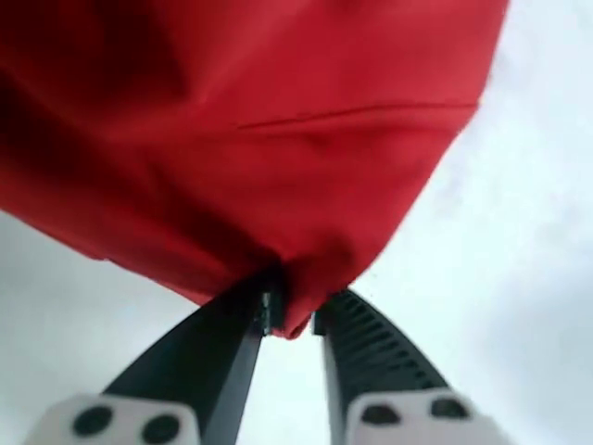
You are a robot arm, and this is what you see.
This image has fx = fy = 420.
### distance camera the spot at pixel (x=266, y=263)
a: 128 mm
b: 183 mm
a

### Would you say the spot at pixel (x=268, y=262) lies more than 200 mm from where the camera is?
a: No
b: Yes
a

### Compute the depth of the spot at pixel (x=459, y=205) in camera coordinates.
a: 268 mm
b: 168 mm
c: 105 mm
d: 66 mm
c

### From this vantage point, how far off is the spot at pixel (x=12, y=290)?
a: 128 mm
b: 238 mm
a

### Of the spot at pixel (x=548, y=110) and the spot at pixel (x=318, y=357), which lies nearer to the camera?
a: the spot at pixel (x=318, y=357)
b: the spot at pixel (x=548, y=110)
b

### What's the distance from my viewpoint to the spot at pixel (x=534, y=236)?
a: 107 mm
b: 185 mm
a

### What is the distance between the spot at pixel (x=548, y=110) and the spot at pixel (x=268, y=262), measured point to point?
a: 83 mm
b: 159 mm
a

